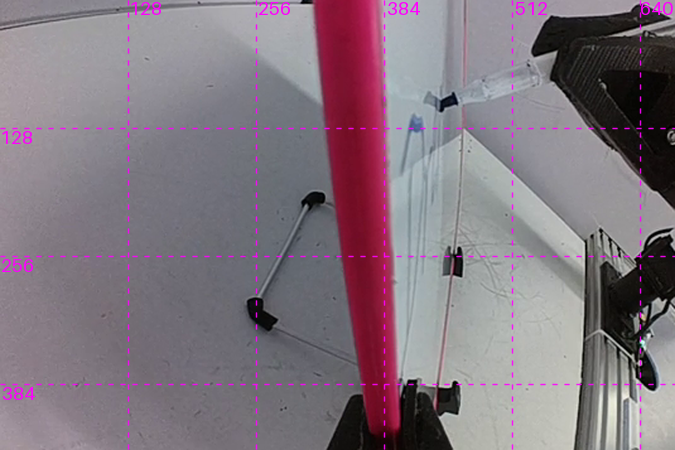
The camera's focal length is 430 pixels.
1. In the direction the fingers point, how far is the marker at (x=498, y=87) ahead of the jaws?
3 inches
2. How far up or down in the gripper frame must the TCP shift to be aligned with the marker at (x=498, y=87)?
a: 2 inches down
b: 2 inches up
b
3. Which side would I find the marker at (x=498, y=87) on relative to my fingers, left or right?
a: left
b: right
b
